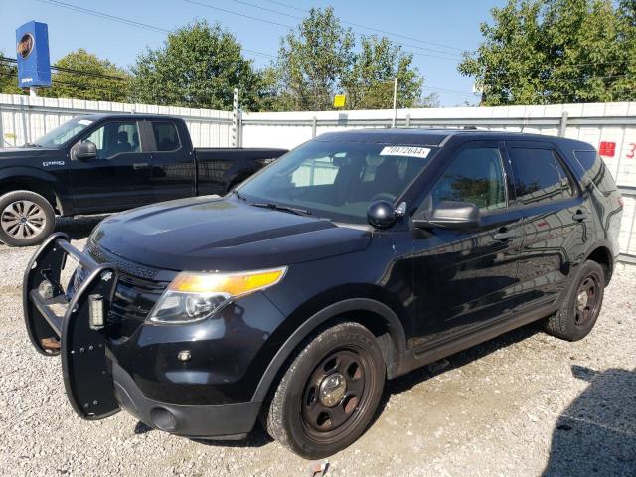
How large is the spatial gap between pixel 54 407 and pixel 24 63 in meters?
14.2

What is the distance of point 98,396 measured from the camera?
2.43 metres

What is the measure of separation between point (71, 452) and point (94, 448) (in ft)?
0.39

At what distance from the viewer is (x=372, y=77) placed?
30469mm

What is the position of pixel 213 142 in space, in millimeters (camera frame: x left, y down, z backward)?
(3289, -3009, -15555)

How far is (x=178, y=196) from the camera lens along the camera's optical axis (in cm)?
843

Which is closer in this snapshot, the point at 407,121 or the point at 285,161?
the point at 285,161

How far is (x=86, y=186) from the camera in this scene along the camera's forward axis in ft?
24.7

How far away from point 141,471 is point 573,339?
388 cm

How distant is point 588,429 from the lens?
3227 mm

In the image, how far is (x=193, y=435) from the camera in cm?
236

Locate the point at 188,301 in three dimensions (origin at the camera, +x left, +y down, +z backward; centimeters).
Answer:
(60, 29, -229)

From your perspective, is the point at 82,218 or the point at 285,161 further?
the point at 82,218

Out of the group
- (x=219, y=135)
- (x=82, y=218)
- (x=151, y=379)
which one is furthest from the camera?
(x=219, y=135)

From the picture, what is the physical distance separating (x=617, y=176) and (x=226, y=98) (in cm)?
3070

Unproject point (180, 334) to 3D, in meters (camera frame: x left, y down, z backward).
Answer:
(0.62, 0.43, -2.25)

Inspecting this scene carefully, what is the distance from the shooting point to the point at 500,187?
361cm

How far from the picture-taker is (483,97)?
76.2ft

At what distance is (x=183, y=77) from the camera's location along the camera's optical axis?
3491 centimetres

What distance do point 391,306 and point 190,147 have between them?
21.2 ft

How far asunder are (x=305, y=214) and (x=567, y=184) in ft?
8.19

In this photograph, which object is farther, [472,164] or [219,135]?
[219,135]

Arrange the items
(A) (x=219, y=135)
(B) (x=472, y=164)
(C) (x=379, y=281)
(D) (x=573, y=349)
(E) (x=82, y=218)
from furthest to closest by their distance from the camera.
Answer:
(A) (x=219, y=135) → (E) (x=82, y=218) → (D) (x=573, y=349) → (B) (x=472, y=164) → (C) (x=379, y=281)
